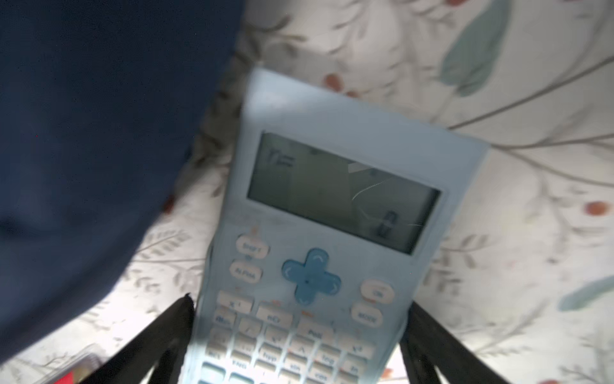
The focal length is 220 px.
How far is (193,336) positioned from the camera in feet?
0.290

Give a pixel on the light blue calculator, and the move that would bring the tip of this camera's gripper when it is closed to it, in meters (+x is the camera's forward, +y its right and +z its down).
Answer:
(316, 233), offset (-0.018, 0.008, -0.035)

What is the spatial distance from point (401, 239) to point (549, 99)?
67mm

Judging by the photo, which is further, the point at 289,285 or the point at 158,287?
the point at 158,287

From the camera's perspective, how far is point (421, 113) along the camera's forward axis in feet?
0.256

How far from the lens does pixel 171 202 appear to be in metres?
0.096

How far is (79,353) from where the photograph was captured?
122 mm

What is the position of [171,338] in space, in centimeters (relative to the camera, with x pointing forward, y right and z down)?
(7.6, -4.4, 5.0)

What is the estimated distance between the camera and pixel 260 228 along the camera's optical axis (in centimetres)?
7.7

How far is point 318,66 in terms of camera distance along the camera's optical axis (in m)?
0.078

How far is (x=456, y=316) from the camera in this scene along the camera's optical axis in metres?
0.094

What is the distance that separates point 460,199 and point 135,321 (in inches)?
6.17

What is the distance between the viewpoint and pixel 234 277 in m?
0.081

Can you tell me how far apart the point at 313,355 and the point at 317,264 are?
0.121 feet

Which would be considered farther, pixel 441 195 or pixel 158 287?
pixel 158 287

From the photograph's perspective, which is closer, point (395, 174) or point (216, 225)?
point (395, 174)

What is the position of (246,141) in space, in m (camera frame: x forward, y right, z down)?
(0.071, -0.017, -0.014)
